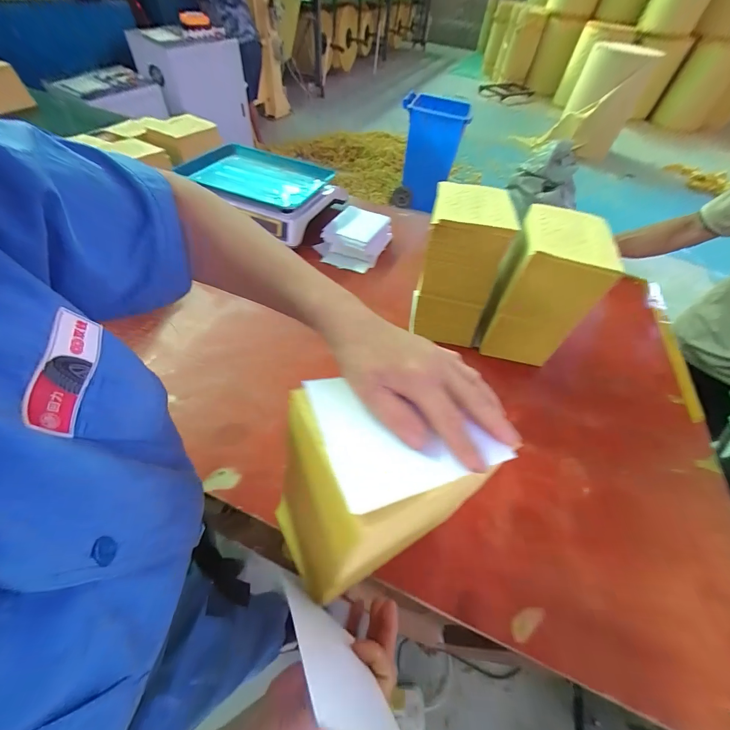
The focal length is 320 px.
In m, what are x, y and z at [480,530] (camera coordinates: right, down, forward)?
(0.146, 0.209, 0.403)

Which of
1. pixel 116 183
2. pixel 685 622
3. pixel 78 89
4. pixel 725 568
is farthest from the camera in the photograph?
pixel 78 89

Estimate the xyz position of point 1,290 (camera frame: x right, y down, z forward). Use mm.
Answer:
(-193, -39, 169)

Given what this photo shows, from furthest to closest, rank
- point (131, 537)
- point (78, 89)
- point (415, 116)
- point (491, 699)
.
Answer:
point (415, 116) → point (78, 89) → point (491, 699) → point (131, 537)

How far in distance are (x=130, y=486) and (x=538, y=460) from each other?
0.501m

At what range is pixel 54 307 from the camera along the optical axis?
7.52 inches

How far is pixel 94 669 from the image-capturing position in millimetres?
183

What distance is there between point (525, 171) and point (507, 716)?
8.962ft

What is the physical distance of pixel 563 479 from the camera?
46.4 cm

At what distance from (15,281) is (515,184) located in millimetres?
2669

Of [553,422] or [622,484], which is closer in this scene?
[622,484]

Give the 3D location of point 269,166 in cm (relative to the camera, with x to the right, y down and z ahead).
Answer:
(-24.6, -51.3, 82.1)

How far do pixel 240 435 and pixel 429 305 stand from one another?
38.0 cm

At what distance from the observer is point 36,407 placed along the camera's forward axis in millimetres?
180

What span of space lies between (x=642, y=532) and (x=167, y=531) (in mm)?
555

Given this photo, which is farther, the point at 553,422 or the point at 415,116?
the point at 415,116

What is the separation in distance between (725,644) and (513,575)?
234 millimetres

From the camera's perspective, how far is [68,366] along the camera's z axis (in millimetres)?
192

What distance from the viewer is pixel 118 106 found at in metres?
1.446

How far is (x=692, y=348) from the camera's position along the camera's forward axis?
93.3 centimetres

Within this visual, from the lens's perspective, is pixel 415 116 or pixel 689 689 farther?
pixel 415 116

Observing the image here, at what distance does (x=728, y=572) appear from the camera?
1.322 feet

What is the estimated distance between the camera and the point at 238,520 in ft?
2.750
